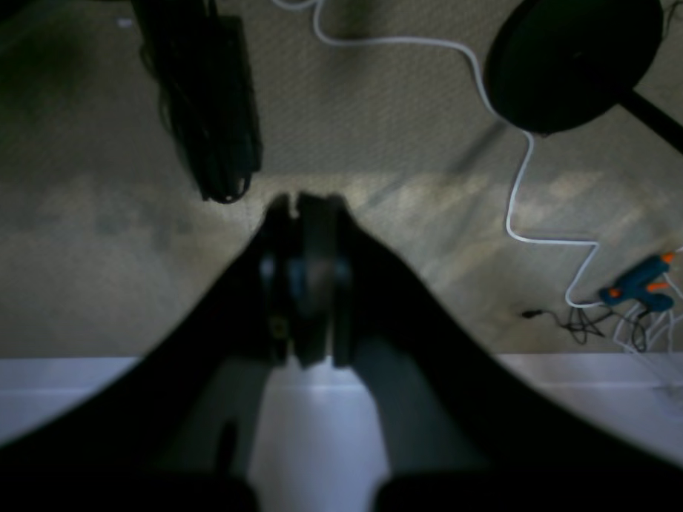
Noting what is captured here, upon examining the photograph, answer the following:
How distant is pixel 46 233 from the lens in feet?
2.251

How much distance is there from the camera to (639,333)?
1.128 metres

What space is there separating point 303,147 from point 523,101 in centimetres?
32.4

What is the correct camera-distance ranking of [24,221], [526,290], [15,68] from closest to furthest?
[15,68], [24,221], [526,290]

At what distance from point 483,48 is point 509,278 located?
0.519 meters

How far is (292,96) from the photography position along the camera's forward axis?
57.0 cm

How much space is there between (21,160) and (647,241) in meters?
1.148

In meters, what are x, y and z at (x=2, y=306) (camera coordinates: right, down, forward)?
(-0.704, 0.105, 0.805)

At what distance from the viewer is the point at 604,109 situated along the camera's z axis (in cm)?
60.9

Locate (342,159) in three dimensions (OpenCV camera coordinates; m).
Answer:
(0.000, -0.155, 0.655)

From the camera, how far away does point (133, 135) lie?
0.575 meters

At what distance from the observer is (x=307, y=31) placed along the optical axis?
51.2 centimetres

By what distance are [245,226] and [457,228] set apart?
399 millimetres

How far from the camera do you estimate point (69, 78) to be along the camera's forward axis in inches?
19.95

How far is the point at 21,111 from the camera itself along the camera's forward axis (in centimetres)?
53.1

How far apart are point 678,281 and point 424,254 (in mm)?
635

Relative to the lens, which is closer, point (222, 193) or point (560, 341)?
point (222, 193)

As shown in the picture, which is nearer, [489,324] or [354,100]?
[354,100]

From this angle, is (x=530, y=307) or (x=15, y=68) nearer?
(x=15, y=68)

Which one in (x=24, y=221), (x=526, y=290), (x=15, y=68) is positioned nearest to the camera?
(x=15, y=68)

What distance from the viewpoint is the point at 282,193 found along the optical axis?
2.248 ft

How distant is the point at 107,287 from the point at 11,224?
19.9 centimetres

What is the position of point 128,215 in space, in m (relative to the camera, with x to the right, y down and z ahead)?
(-0.363, -0.069, 0.675)
